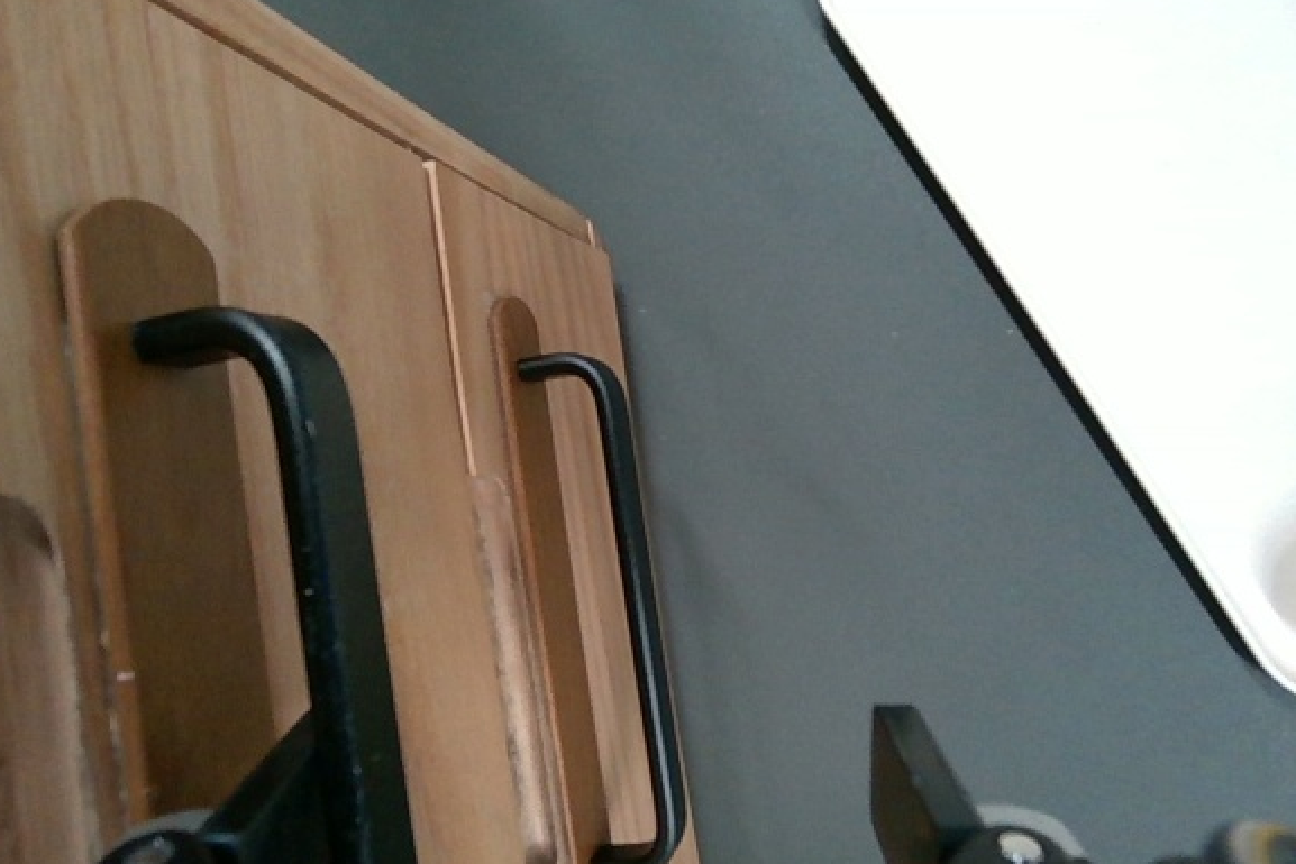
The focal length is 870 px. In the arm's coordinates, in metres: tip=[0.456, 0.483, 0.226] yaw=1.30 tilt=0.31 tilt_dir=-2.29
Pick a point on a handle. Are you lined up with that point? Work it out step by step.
Handle: at (618, 860)
Spot straight below the gripper: (793, 541)
Offset right in the picture: about -0.039 m
Offset up in the picture: about -0.085 m
Picture right, in the arm's axes = (cos(yaw), sin(yaw)) = (cos(1.30), sin(1.30)) = (0.267, 0.964)
Picture up, in the arm's axes = (-sin(yaw), cos(yaw)) = (-0.964, 0.267)
Move = offset right * picture right + offset up * picture up = -0.039 * (0.267, 0.964) + (-0.085) * (-0.964, 0.267) = (0.072, -0.060) m
Target = tip + move = (0.456, 0.483) + (0.072, -0.060) = (0.528, 0.423) m
Distance to move = sqrt(0.072^2 + (-0.060)^2) = 0.094 m
Lined up (within 0.02 m)? 0.094 >= 0.02, so no
